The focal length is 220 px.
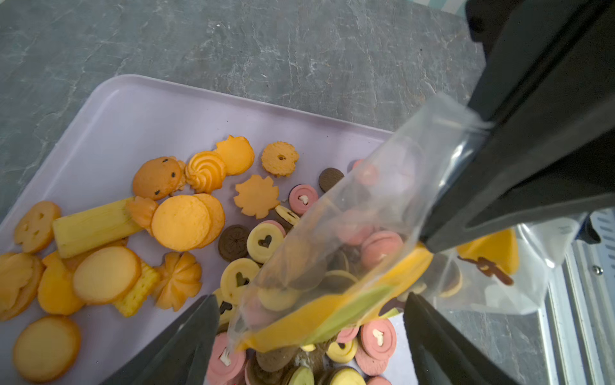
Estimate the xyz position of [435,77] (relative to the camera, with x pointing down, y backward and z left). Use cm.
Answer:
(-15.6, -33.0, -19.1)

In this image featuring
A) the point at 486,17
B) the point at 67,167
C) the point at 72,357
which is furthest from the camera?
the point at 67,167

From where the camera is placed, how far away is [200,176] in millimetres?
204

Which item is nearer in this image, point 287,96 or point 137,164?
point 137,164

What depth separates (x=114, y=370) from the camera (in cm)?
16.3

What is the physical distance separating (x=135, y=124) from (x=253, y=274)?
0.681ft

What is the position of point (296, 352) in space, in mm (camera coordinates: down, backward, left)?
(125, -174, 12)

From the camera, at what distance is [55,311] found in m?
0.161

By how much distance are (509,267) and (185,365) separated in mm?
141

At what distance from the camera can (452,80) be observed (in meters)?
0.333

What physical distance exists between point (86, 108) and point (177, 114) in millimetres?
86

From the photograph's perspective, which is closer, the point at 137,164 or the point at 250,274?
the point at 250,274

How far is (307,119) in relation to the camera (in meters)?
0.263

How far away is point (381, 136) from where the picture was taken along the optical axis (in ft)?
0.876

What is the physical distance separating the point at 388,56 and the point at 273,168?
25.8cm

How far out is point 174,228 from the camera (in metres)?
0.171

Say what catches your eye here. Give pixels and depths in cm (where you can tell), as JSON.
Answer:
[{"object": "tray", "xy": [133, 110], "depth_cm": 24.2}, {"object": "bag", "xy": [366, 217]}]

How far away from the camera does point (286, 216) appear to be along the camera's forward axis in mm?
206
